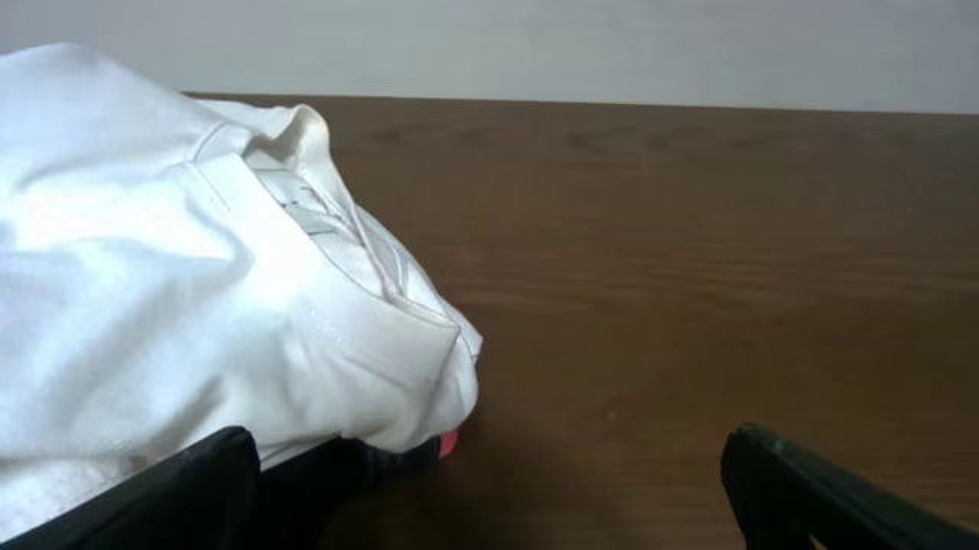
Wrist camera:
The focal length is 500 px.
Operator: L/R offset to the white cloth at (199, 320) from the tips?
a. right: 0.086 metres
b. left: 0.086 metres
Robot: b
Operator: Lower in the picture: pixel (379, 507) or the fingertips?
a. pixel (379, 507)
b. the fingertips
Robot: a
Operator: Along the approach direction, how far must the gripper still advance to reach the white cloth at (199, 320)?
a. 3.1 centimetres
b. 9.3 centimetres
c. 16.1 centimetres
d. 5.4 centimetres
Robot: d
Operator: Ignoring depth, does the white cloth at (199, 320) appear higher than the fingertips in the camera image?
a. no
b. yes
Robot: b
